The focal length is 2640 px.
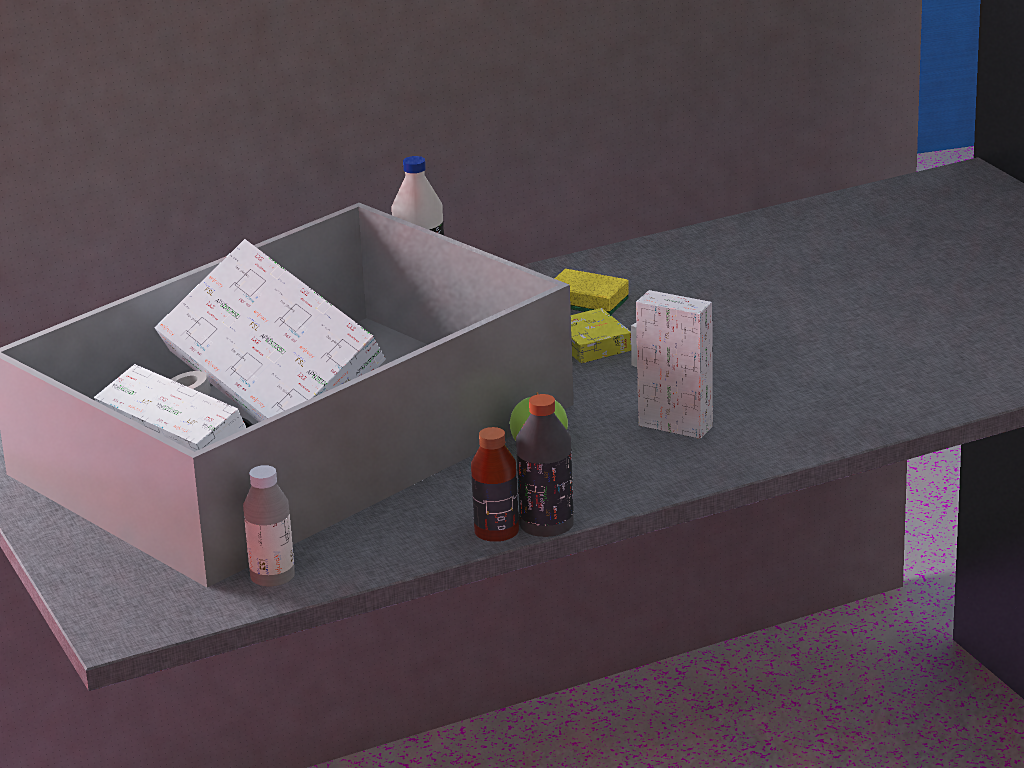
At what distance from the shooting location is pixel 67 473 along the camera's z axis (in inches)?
124.91

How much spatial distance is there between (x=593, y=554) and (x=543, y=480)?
125.6cm

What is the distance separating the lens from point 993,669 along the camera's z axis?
438.2cm

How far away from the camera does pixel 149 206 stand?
370.6cm

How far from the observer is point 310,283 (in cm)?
354.3

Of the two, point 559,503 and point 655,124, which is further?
point 655,124

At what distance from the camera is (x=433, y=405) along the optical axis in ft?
10.514

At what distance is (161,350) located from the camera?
3.392m

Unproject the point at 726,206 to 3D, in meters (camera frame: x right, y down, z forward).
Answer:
(0.336, -0.278, 4.141)

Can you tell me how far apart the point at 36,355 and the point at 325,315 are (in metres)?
0.359

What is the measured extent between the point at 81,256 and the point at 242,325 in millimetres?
513

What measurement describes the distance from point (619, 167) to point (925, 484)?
4.035ft

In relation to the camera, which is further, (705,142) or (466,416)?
(705,142)

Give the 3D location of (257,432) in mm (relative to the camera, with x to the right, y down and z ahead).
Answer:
(-290, 55, 3009)

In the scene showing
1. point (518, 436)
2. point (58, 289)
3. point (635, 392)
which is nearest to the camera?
point (518, 436)

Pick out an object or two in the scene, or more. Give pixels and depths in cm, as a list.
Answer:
- box (674, 364): 326.7 cm

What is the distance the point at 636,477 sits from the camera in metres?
3.216

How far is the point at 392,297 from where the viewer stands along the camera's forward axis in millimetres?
3578
